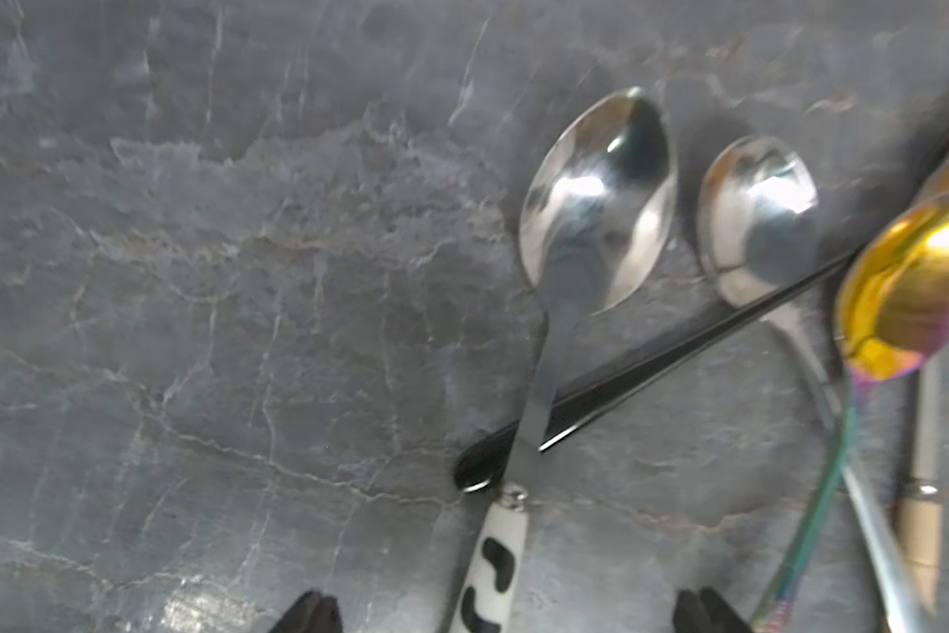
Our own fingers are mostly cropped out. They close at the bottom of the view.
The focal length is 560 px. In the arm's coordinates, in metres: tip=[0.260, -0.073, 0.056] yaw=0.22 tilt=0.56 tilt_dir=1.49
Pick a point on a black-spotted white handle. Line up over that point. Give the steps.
Black-spotted white handle: at (486, 616)
Spot straight below the gripper: (469, 518)
Offset right in the image ≈ 0.003 m
Offset up in the image ≈ -0.018 m
Image right, in the arm's axes = (cos(yaw), sin(yaw)) = (cos(0.22), sin(0.22)) = (0.976, 0.218)
Image up, in the arm's axes = (-sin(yaw), cos(yaw)) = (-0.218, 0.976)
Move = offset right × image right + offset up × image up = 0.003 × (0.976, 0.218) + (-0.018) × (-0.218, 0.976) = (0.007, -0.017) m
New position = tip + move = (0.260, -0.073) + (0.007, -0.017) = (0.267, -0.090) m
Distance to move = √(0.007² + (-0.017)²) = 0.018 m
Lined up before moving (within 0.02 m)? 0.018 < 0.02, so yes
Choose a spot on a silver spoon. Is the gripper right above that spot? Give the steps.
Silver spoon: at (597, 209)
Spot straight below the gripper: (469, 518)
Offset right in the image ≈ 0.032 m
Offset up in the image ≈ 0.075 m
Image right, in the arm's axes = (cos(yaw), sin(yaw)) = (cos(0.22), sin(0.22)) = (0.976, 0.218)
Image up, in the arm's axes = (-sin(yaw), cos(yaw)) = (-0.218, 0.976)
Move = offset right × image right + offset up × image up = 0.032 × (0.976, 0.218) + 0.075 × (-0.218, 0.976) = (0.015, 0.080) m
New position = tip + move = (0.260, -0.073) + (0.015, 0.080) = (0.275, 0.007) m
Distance to move = √(0.015² + 0.080²) = 0.081 m
Lined up (within 0.02 m)? 0.081 ≥ 0.02, so no
